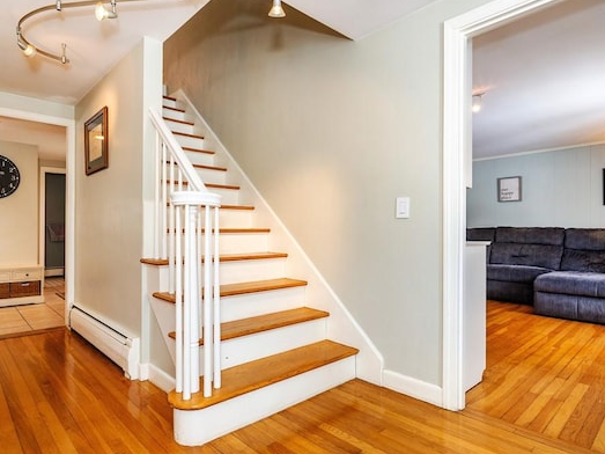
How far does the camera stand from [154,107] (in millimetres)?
2255

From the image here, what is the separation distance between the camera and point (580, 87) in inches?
132

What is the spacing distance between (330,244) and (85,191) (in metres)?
2.28

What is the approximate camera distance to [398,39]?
2.06 meters

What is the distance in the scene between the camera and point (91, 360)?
2454mm

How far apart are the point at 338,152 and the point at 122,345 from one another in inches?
73.6

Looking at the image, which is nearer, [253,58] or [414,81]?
[414,81]

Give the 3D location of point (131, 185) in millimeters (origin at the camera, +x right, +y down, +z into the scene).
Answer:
(-1127, -269, 2323)

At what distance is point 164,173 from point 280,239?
3.27 ft

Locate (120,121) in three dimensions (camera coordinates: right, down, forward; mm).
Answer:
(-1287, -747, 2503)

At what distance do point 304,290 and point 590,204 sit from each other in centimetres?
482

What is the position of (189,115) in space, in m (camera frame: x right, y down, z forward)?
(-1.25, -1.22, 3.94)

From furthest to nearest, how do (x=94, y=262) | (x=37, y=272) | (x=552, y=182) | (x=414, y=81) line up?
(x=552, y=182) → (x=37, y=272) → (x=94, y=262) → (x=414, y=81)

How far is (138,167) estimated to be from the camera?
225 cm

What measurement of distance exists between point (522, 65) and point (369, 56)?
1523 millimetres

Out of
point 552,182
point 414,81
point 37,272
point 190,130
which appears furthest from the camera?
point 552,182

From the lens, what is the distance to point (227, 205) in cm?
287

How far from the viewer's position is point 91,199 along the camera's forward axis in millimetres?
2967

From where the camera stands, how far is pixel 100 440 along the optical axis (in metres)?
1.50

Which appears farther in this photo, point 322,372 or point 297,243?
point 297,243

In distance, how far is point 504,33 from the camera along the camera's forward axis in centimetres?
248

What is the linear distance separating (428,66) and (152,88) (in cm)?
163

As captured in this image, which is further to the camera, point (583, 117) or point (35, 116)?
point (583, 117)
